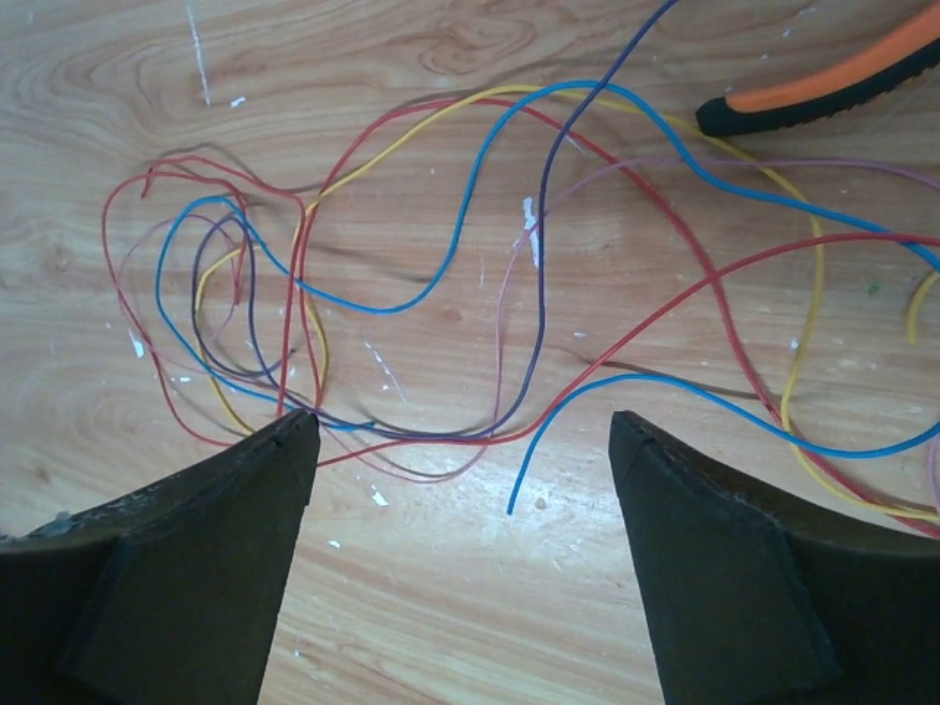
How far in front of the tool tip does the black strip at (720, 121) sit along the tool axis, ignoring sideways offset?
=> The fingertips would come level with the black strip at (720, 121) after a forward move of 2.9 inches.
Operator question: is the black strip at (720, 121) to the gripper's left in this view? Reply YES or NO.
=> NO
